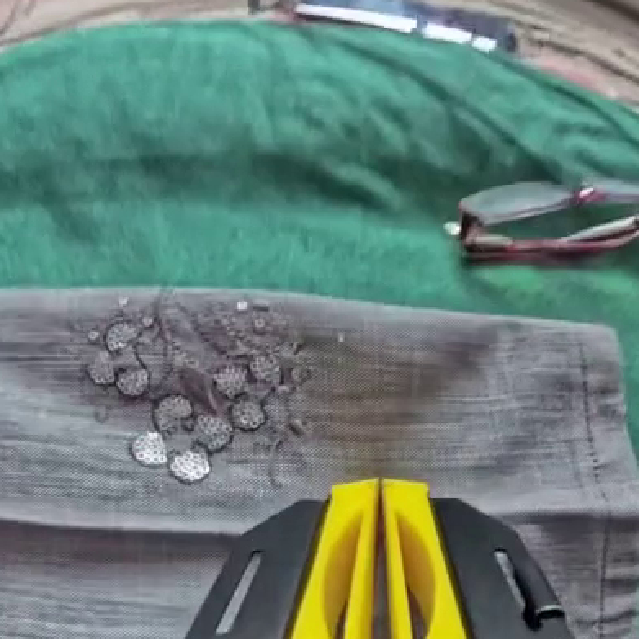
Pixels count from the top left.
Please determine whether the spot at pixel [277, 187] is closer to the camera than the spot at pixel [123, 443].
No
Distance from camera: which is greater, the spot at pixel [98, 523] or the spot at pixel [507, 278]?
The spot at pixel [507, 278]
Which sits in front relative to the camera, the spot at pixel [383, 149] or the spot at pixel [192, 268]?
The spot at pixel [192, 268]
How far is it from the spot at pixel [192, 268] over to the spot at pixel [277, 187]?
0.070 meters
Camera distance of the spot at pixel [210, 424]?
0.183 meters
